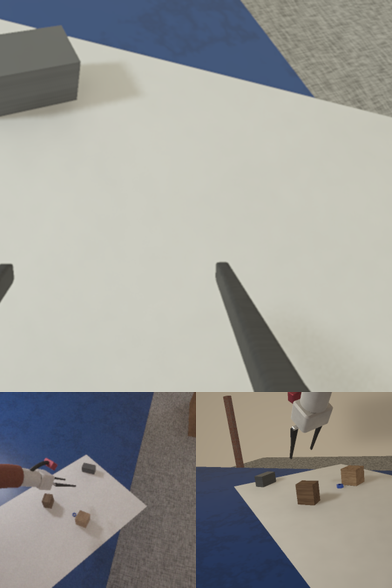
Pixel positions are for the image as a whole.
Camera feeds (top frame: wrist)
**Question:** What's the depth to the block @ x=20, y=71 in inches?
**Answer:** 9.9

**Question:** The gripper should point straight at the block @ x=20, y=71. How far must it move in each in-plane direction in inches? Count right and down as positive.
**Answer:** [-2.4, -2.4]

